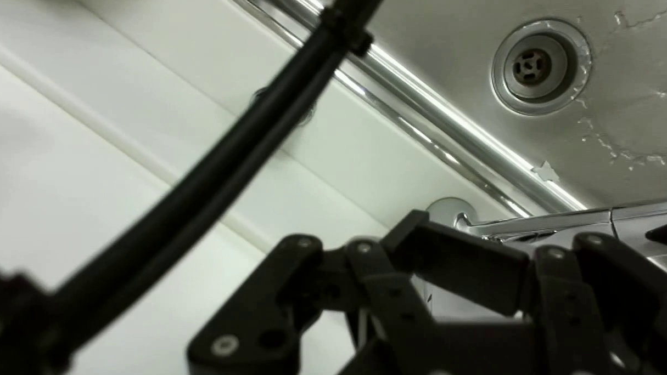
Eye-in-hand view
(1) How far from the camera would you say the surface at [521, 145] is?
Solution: Approximately 52.8 cm
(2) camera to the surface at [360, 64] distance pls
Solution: Approximately 49.0 cm
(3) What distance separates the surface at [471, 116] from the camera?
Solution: Approximately 52.3 cm
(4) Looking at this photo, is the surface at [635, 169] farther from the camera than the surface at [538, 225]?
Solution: Yes
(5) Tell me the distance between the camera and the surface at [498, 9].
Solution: Approximately 48.5 cm
